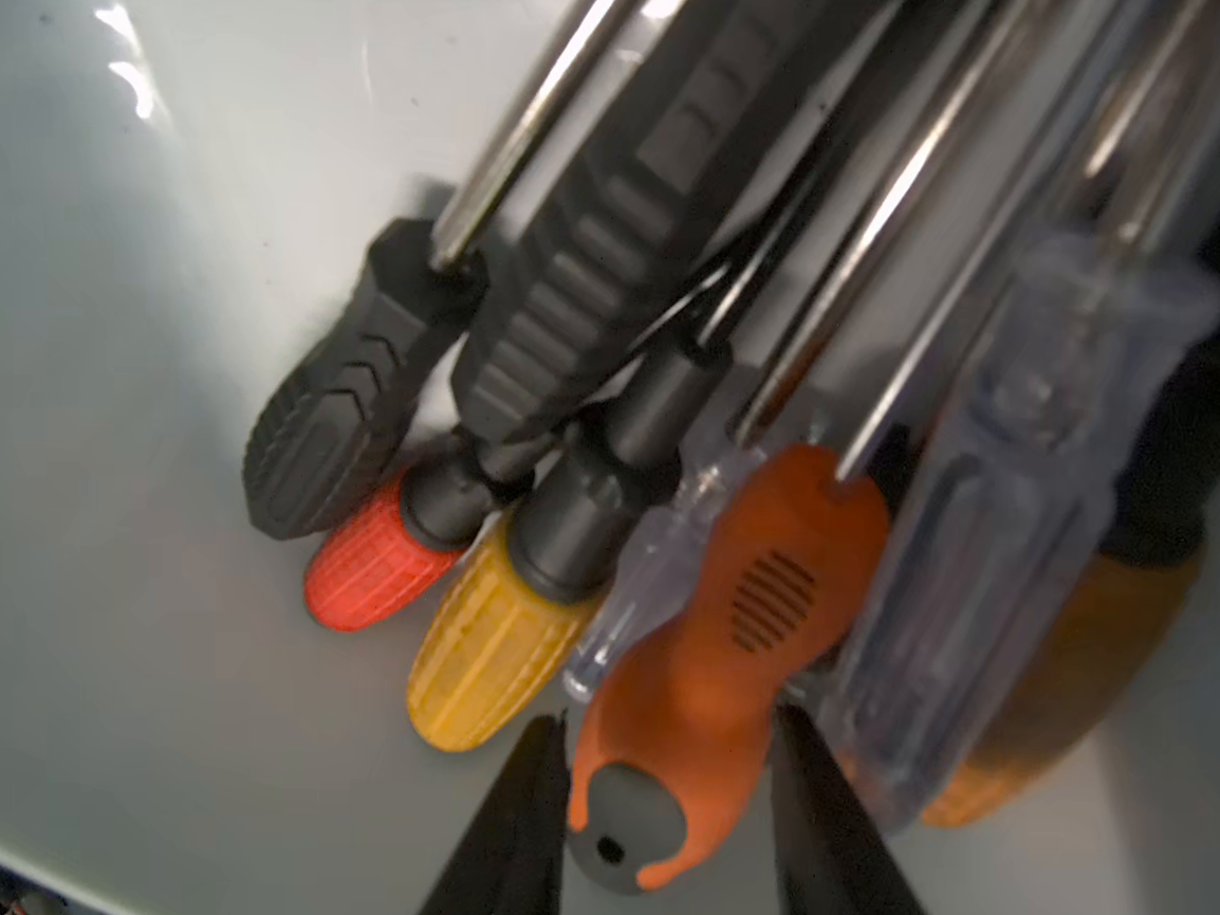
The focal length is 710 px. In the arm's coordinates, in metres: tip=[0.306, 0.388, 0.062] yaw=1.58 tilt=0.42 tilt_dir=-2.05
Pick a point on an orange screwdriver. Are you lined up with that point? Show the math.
Orange screwdriver: at (739, 614)
Spot straight below the gripper: (704, 757)
Error right in the image ≈ 0.003 m
Error up in the image ≈ 0.019 m
Image right, in the arm's axes = (cos(yaw), sin(yaw)) = (cos(1.58), sin(1.58)) = (-0.009, 1.000)
Image up, in the arm's axes = (-sin(yaw), cos(yaw)) = (-1.000, -0.009)
Move = error right * image right + error up * image up = 0.003 * (-0.009, 1.000) + 0.019 * (-1.000, -0.009) = (-0.019, 0.003) m
Target = tip + move = (0.306, 0.388) + (-0.019, 0.003) = (0.287, 0.391) m
Length of the move = sqrt((-0.019)^2 + 0.003^2) = 0.019 m
Lined up (within 0.02 m)? 0.019 < 0.02, so yes
